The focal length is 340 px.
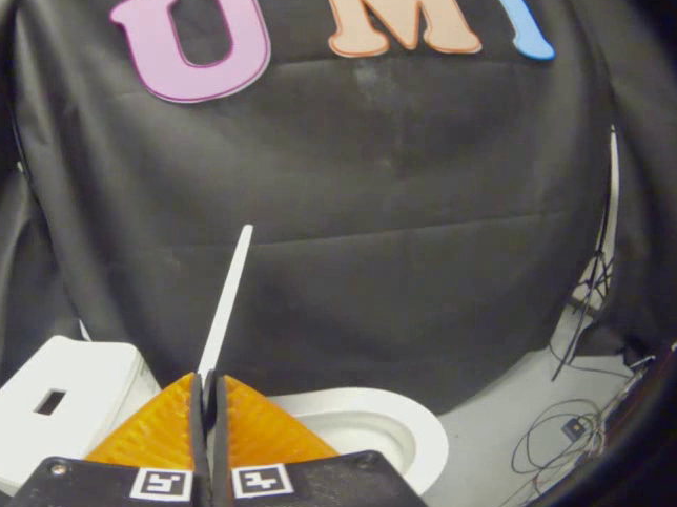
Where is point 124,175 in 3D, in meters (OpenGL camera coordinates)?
(-0.277, 0.120, -0.381)

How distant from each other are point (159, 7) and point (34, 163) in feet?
1.021

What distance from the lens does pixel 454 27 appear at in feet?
1.184

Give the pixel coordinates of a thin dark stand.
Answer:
(590, 303)

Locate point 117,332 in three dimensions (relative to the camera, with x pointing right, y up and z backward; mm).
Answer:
(-334, -152, -446)

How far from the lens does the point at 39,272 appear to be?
34.1 centimetres

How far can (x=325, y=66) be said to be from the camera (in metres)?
0.369

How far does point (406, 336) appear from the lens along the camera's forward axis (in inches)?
21.42

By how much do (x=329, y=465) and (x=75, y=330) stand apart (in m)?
0.519

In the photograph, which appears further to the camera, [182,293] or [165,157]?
[182,293]

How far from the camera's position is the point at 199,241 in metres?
0.431

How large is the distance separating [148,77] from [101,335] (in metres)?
0.450

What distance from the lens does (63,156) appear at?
34.2 cm

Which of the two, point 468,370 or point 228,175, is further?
point 468,370

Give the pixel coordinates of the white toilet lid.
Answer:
[226,303]

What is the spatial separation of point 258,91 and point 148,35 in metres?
0.180

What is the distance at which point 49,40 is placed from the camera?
0.272 metres

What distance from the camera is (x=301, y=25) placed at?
1.118ft

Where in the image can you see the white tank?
(60, 409)
